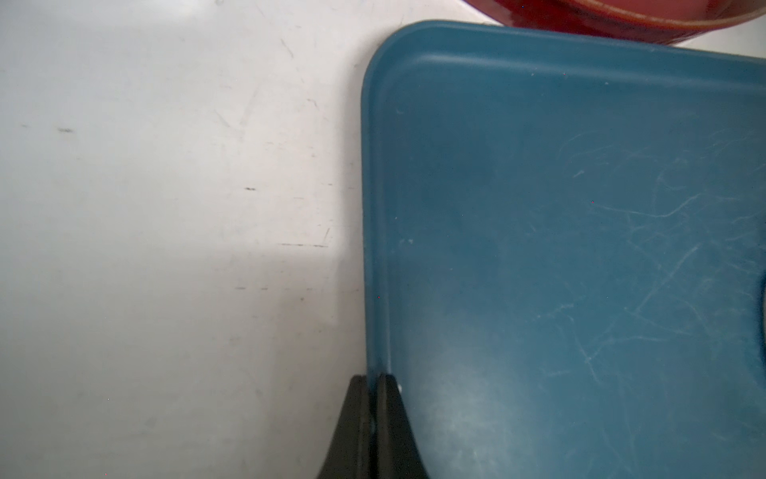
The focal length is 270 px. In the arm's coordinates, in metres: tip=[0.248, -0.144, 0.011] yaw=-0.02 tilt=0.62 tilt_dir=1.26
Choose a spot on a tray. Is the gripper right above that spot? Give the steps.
Tray: pixel (565, 160)
Going straight down, the gripper lands at: (378, 385)
Error right in the picture ~ 0.082 m
Error up in the picture ~ 0.083 m
Picture right, in the arm's axes = (cos(yaw), sin(yaw)) = (cos(-0.02), sin(-0.02)) = (1.000, -0.020)
Picture up, in the arm's axes = (-sin(yaw), cos(yaw)) = (0.020, 1.000)
Move = error right * picture right + error up * picture up = 0.082 * (1.000, -0.020) + 0.083 * (0.020, 1.000) = (0.084, 0.081) m
New position = tip + move = (0.248, -0.144) + (0.084, 0.081) = (0.332, -0.063) m
Distance to move = sqrt(0.084**2 + 0.081**2) = 0.117 m
Lined up (within 0.02 m)? 0.117 >= 0.02, so no
